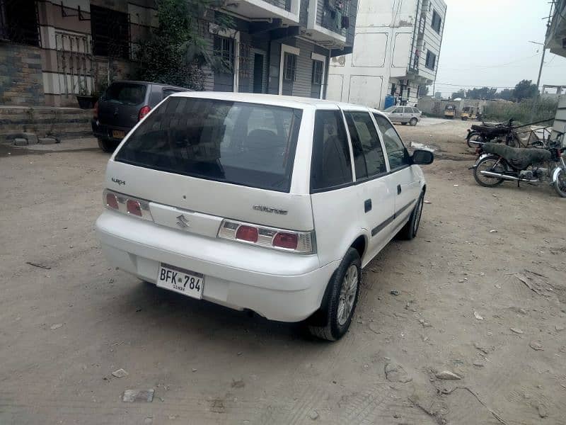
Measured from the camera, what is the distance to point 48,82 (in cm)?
1188

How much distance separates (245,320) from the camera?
11.1 feet

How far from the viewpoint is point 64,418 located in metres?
2.29

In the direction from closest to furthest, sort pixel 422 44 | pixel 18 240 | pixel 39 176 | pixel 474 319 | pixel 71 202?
1. pixel 474 319
2. pixel 18 240
3. pixel 71 202
4. pixel 39 176
5. pixel 422 44

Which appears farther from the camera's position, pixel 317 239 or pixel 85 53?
pixel 85 53

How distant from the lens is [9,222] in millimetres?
5074

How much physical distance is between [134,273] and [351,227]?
1.56 m

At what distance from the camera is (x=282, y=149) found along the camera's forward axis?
2762mm

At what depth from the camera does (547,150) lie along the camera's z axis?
29.7 feet

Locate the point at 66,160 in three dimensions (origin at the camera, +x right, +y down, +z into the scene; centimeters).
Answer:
(-440, -106, 880)

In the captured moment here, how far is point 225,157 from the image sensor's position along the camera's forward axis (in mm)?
2832

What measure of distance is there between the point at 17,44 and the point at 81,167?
5279 millimetres

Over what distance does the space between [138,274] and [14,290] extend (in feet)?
4.42

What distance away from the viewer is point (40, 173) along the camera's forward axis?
7484mm

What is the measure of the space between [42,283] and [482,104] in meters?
61.7

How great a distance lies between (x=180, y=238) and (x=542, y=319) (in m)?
3.21

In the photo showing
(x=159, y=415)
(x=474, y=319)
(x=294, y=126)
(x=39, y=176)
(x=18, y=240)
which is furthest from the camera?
(x=39, y=176)

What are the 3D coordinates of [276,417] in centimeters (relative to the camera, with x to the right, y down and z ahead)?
(-4, 115, 242)

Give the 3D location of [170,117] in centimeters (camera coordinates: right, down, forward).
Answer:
(-84, -70, 321)

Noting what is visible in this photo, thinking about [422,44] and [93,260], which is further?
[422,44]

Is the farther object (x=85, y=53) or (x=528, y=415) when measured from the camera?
(x=85, y=53)

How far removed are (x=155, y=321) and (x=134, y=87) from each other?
293 inches

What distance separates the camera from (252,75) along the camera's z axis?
17906 mm
